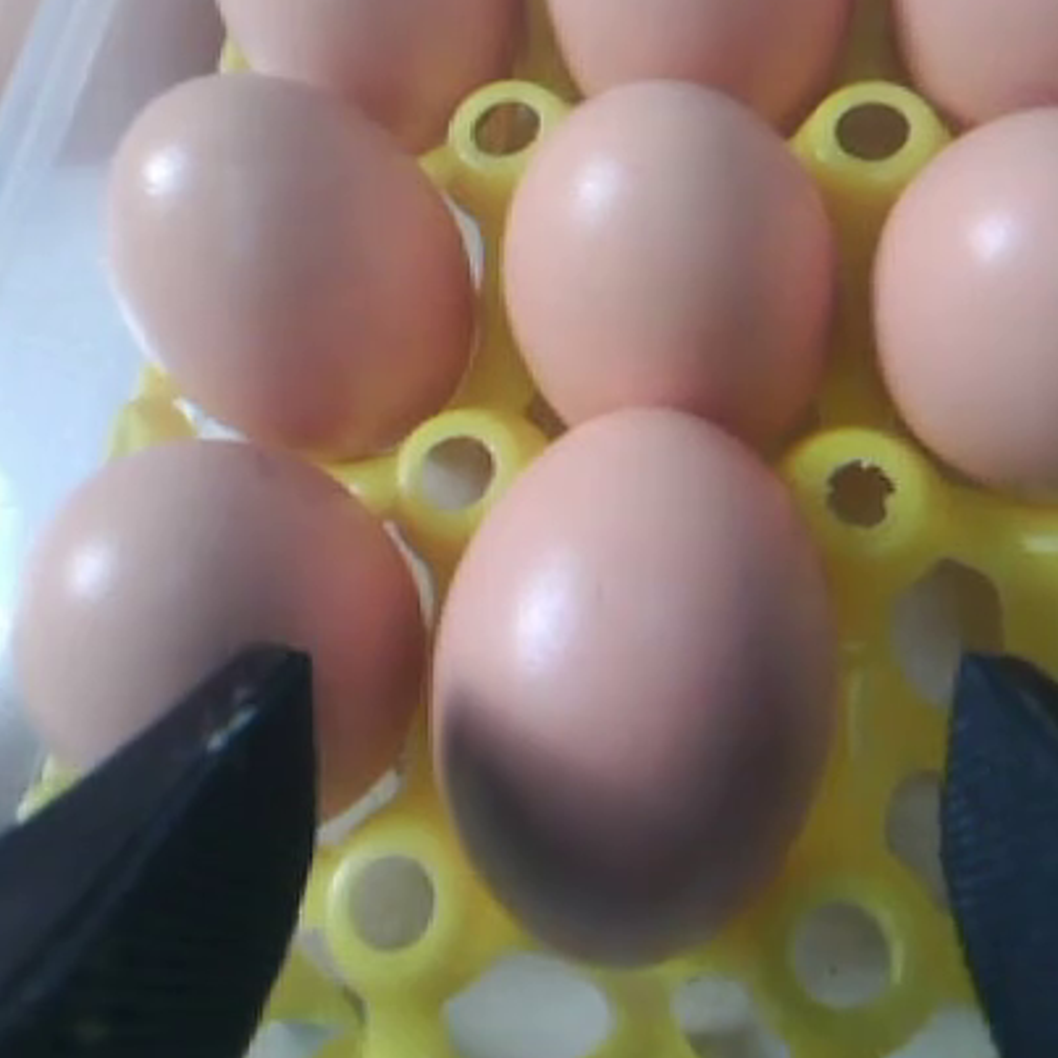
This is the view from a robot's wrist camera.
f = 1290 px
will need to grip the seated egg near (x=636, y=676), how wide is it
Answer:
0.04 m
From this vantage point, how far off is the seated egg near (x=636, y=676)?
Answer:
0.11 m
